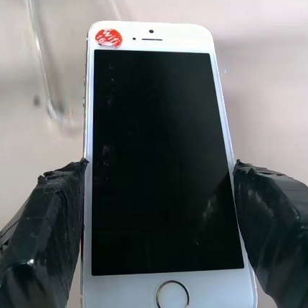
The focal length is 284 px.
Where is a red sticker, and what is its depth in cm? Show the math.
Location: (107, 35)
Endpoints: (95, 38), (122, 38)
Apparent size = 122 − 95 = 27 px
Actual size ≈ 1.2 cm
Depth = focal length × actual size / apparent size = 284 × 1.2 / 27 = 12.6 cm
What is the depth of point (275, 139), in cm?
14.3
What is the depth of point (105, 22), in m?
0.128
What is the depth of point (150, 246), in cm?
9.1
